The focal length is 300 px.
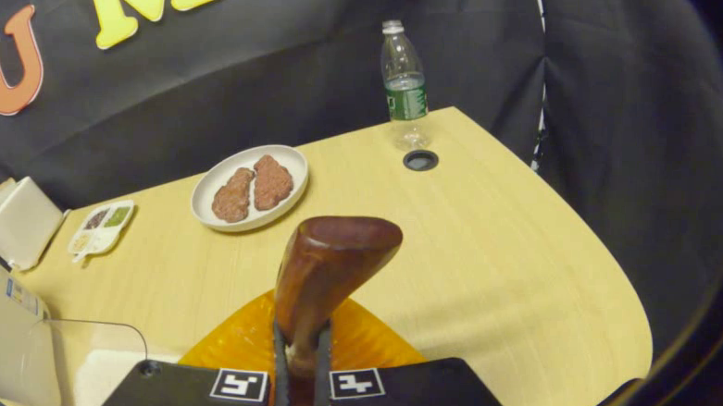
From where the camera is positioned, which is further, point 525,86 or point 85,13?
point 525,86

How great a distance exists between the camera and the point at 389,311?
26.1 cm

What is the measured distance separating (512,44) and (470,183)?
20.99 inches

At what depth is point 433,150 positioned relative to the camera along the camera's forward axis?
1.471 ft

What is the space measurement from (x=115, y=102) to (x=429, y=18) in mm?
735

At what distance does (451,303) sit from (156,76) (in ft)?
2.212

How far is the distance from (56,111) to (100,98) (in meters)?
0.150

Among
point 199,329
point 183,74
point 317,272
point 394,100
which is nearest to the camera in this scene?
point 317,272

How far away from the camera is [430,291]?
0.270m

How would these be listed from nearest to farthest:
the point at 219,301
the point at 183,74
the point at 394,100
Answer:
1. the point at 219,301
2. the point at 394,100
3. the point at 183,74

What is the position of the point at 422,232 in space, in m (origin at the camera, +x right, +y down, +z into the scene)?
(0.070, 0.038, 0.330)

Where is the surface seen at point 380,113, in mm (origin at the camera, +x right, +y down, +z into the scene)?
(48, -228, 648)

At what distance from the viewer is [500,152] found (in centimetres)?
41.4

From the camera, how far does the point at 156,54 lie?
43.0cm

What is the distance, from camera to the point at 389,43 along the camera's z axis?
35.4 centimetres

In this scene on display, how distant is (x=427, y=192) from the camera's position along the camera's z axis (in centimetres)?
37.9

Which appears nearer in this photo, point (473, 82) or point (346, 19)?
point (346, 19)

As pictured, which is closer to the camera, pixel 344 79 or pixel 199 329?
pixel 199 329

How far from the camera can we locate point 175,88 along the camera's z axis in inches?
19.10

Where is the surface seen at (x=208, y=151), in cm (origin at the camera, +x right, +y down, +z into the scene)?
(-33.8, -12.9, 59.1)

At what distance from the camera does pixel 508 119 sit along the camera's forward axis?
2.394ft

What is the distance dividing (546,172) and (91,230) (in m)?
1.228

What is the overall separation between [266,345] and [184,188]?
509mm
